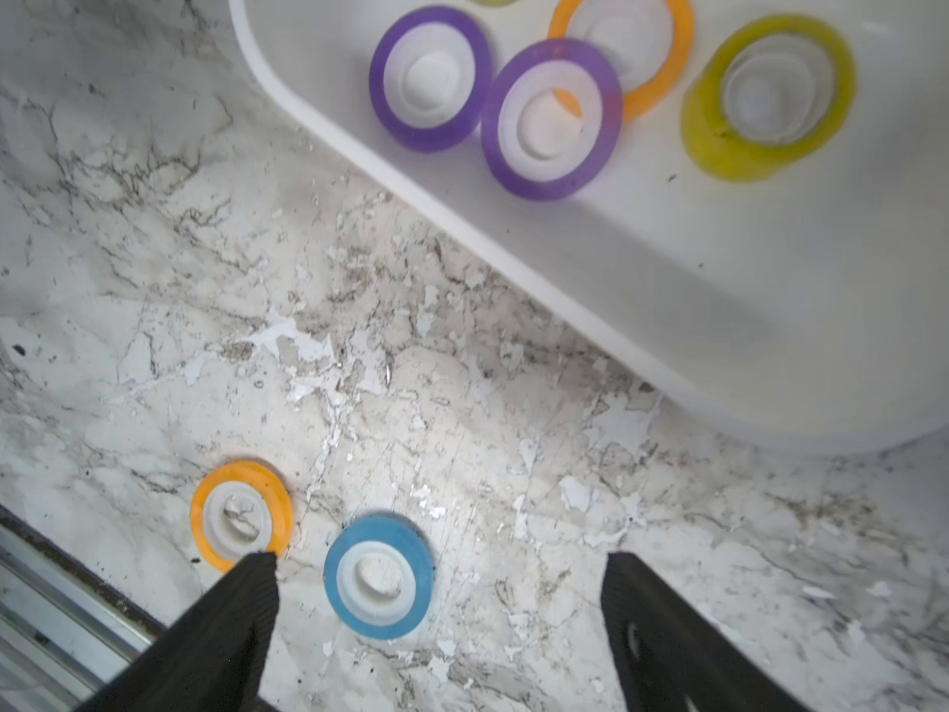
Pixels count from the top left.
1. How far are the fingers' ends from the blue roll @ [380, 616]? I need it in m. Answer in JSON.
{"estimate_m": 0.124}
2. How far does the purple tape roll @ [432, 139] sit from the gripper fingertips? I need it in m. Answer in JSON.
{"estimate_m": 0.157}
